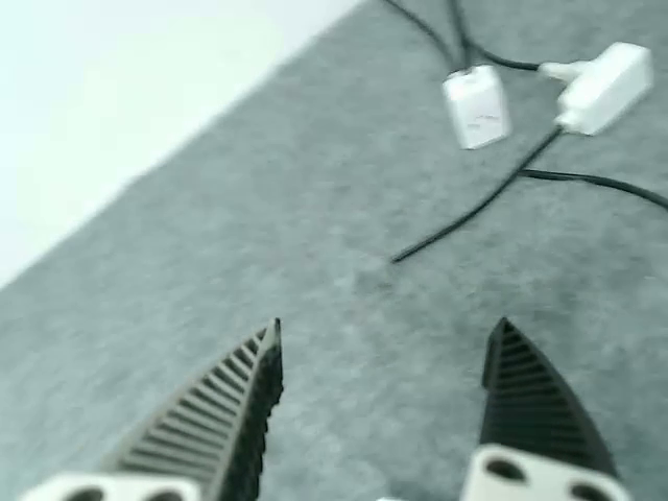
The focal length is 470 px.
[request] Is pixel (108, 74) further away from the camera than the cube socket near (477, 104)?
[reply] yes
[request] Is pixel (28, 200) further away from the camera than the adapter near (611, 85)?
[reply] yes
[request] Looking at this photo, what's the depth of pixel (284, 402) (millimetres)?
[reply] 292 mm
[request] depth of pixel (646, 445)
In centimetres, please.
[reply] 21.0 cm
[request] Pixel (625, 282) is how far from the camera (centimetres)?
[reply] 24.5 cm
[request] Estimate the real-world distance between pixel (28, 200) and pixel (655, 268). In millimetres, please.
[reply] 491 mm
